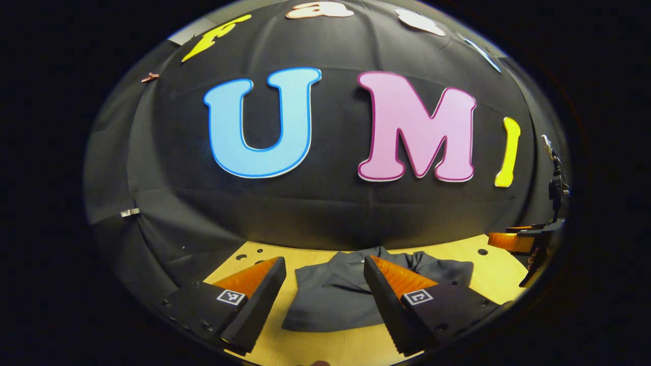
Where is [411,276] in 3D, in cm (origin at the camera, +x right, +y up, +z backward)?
(6.4, -7.5, -9.0)

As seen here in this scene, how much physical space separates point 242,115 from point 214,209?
377mm

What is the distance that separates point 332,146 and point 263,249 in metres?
0.479

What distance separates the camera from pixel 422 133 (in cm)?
31.5

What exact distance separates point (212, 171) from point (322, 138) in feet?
1.146

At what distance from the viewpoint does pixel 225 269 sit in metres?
0.398

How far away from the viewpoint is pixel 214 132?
353 millimetres

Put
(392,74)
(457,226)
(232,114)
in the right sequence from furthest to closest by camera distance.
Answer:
1. (457,226)
2. (232,114)
3. (392,74)

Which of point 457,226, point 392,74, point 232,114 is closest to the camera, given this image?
point 392,74

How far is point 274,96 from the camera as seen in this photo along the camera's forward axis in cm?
31.7

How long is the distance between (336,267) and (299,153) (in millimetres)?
378

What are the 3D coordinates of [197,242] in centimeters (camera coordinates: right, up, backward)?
(-54.0, -26.6, -49.1)

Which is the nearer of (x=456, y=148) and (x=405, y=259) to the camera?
(x=456, y=148)

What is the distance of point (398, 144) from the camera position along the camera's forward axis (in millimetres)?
334

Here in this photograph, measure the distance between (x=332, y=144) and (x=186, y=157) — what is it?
1.604ft

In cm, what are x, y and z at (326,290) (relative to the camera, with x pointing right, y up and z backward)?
(0.3, -30.5, -34.5)

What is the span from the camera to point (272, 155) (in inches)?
14.45

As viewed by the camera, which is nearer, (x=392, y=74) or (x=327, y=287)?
(x=392, y=74)

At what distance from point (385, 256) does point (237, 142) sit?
1.874 ft

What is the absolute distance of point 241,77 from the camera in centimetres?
29.9

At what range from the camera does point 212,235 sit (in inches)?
20.94

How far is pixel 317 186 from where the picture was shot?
1.307ft
